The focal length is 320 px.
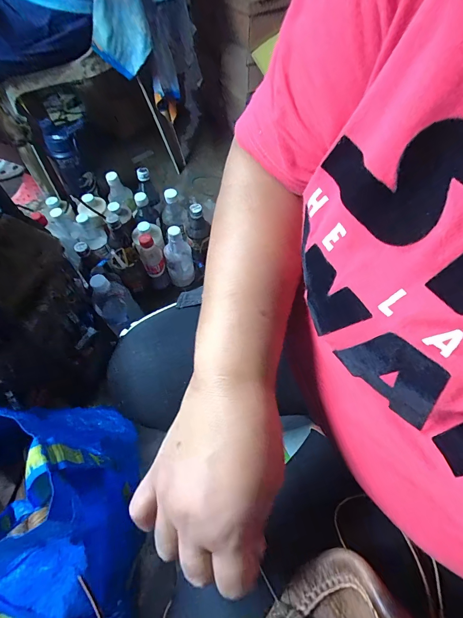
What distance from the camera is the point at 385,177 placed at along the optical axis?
0.134 m

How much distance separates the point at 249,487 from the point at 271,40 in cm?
110.1

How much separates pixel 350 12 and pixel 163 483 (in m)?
0.262

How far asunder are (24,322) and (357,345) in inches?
19.86

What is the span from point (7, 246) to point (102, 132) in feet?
2.157

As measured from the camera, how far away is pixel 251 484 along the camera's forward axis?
181 mm

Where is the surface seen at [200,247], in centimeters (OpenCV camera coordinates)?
(-8.2, -16.2, 84.9)

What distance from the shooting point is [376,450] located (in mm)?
212

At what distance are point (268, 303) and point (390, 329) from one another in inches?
3.48

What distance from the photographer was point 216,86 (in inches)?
38.00

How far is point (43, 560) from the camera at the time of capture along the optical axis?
1.019ft

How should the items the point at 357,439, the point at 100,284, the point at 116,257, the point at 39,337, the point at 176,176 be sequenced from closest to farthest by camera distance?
1. the point at 357,439
2. the point at 39,337
3. the point at 100,284
4. the point at 116,257
5. the point at 176,176

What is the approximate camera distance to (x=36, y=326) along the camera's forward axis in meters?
0.507

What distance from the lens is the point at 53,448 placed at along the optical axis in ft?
1.017

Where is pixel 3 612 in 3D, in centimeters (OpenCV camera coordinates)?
(-21.4, 28.5, 30.2)

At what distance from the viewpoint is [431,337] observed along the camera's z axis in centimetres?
13.3

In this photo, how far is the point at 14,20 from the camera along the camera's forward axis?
618 millimetres

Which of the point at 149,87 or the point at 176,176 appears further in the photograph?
the point at 176,176

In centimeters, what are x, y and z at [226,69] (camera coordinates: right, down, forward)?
(-1.4, -69.8, 93.7)

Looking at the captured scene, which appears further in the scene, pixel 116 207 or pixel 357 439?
pixel 116 207

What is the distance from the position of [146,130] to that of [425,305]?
1.212 m

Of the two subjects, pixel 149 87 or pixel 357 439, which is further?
pixel 149 87

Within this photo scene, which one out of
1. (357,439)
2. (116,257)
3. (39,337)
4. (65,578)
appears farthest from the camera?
(116,257)
